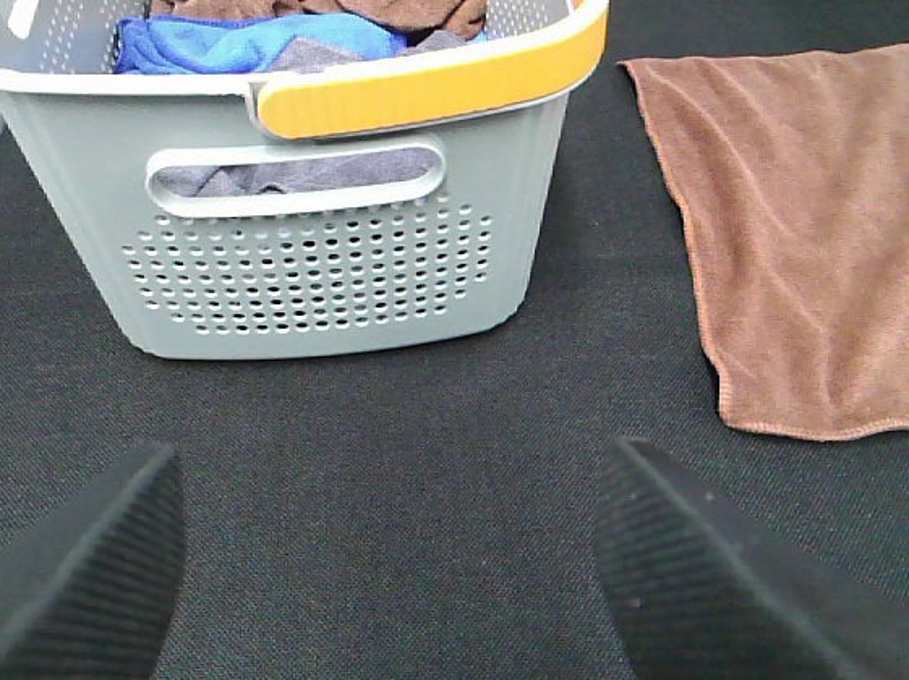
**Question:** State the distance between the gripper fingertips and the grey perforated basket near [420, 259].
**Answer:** approximately 27.0 centimeters

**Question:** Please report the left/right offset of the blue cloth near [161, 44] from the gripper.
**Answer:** 13.3 centimeters left

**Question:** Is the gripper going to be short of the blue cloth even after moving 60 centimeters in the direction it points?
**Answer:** no

